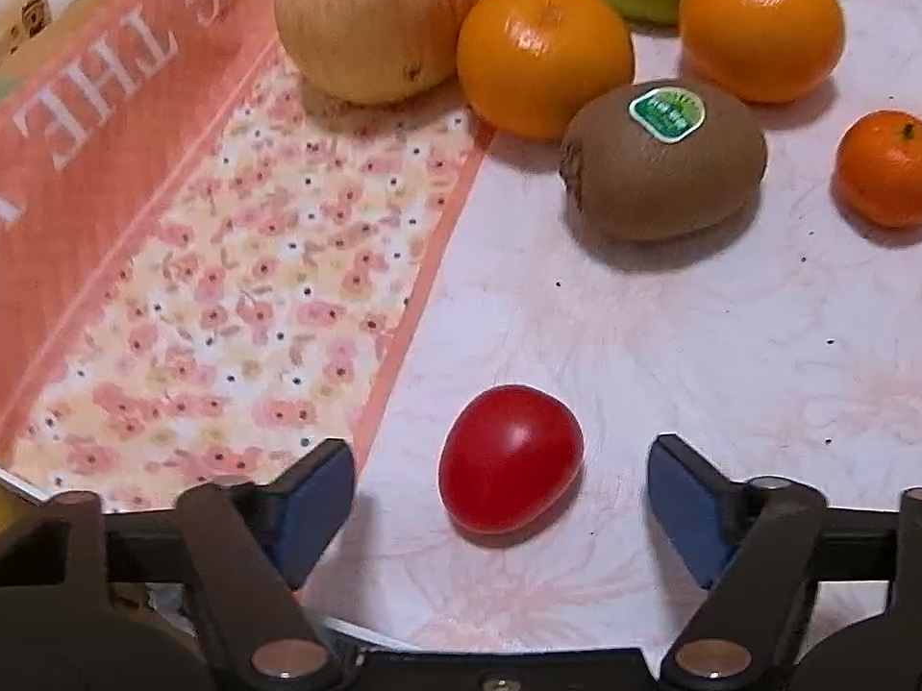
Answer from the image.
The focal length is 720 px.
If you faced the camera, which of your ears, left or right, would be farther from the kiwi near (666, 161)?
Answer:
Right
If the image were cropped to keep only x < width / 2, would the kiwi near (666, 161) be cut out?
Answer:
Yes
